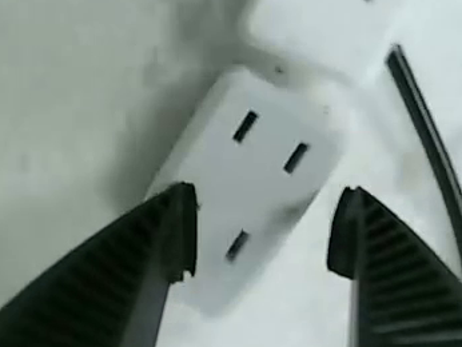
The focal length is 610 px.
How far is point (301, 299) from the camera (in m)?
0.147
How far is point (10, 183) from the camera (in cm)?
15.1
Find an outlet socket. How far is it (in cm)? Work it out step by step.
Pixel: (255, 160)
Endpoints: (175, 146), (293, 224)
Span in pixels = √((293 − 175)² + (224 − 146)²) = 141 px
Physical span ≈ 3.2 cm
Distance from the camera = focal length × physical span ÷ span in pixels = 610 × 3.2 ÷ 141 = 13.8 cm
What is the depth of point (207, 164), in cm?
13.7
